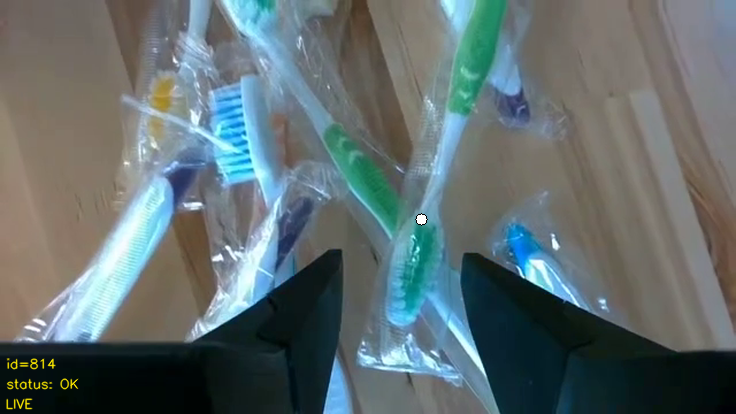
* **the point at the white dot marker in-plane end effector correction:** 0.2 inches to the right / 0.6 inches up
